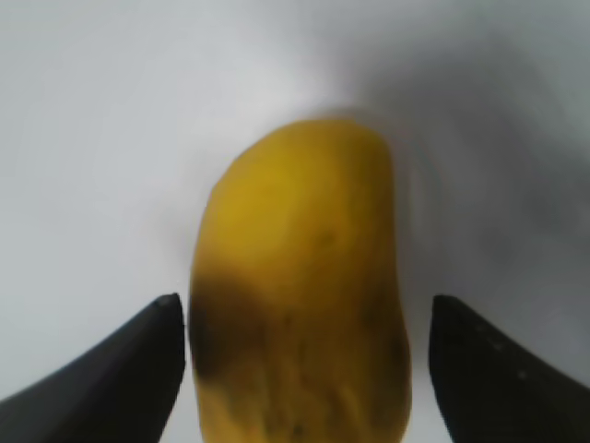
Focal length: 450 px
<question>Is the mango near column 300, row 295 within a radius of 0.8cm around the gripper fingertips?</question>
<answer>No.</answer>
